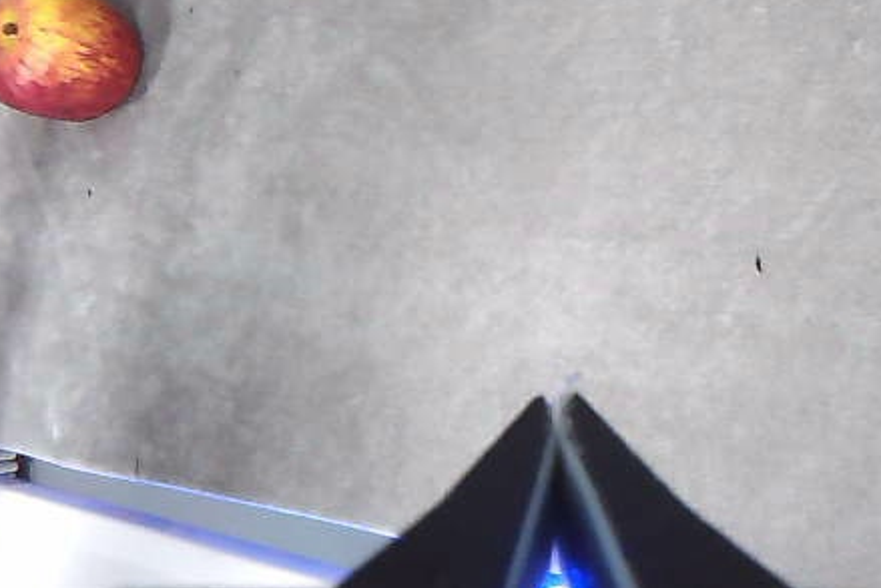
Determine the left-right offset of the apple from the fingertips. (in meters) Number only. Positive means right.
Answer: -0.255
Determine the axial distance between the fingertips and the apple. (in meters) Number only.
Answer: 0.353
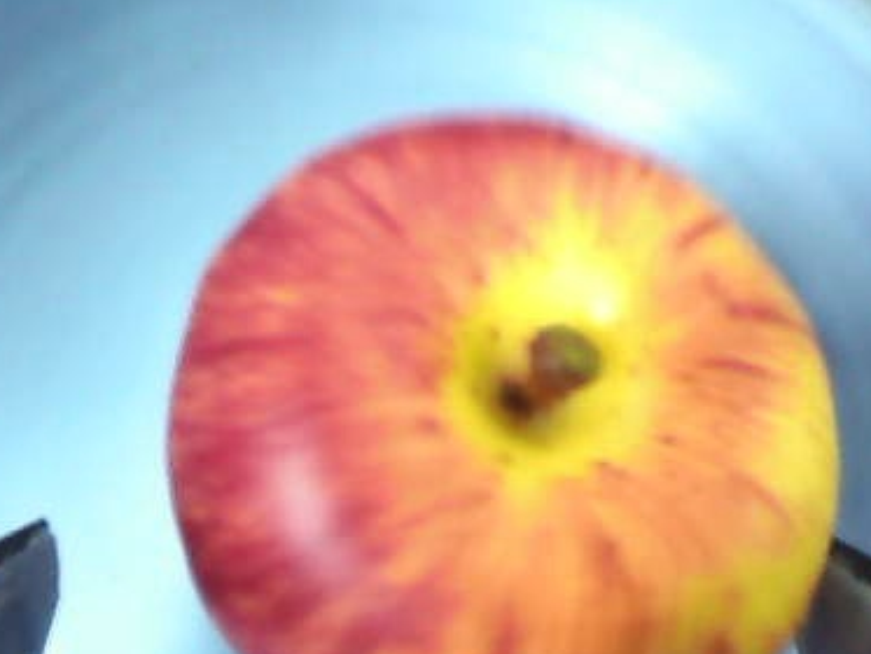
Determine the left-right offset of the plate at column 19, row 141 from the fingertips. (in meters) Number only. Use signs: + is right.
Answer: -0.071
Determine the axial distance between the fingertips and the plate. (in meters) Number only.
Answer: 0.066
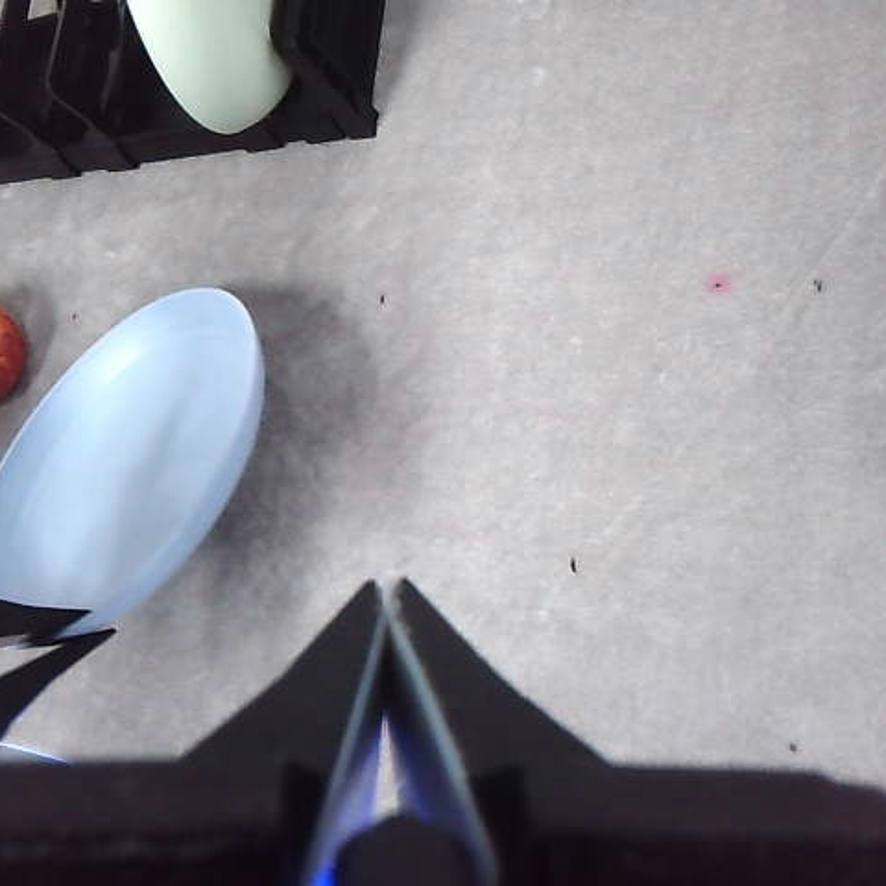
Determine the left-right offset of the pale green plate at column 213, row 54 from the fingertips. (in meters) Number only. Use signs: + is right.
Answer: -0.074
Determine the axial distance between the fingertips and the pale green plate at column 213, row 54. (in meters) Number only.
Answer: 0.270
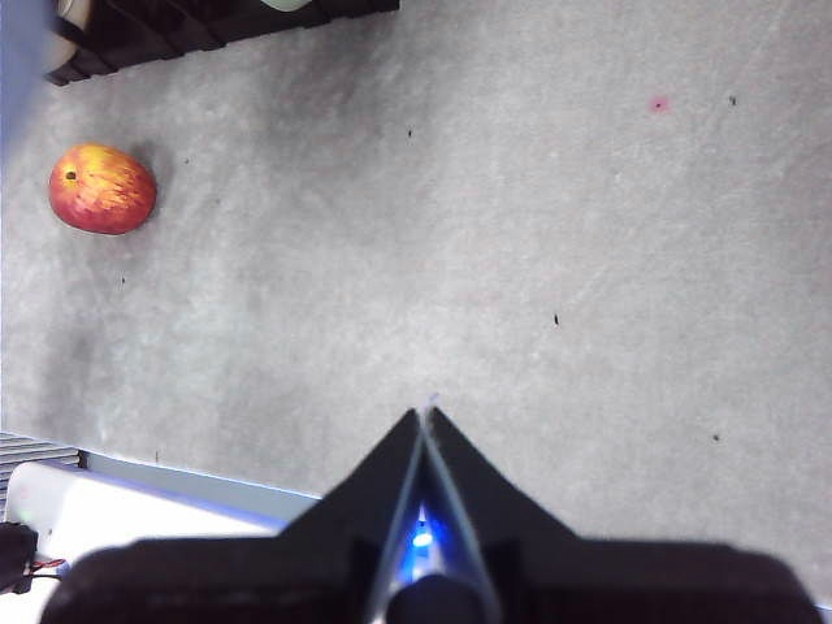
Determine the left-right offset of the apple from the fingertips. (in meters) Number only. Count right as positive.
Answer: -0.254
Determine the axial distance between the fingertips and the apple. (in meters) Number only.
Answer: 0.353
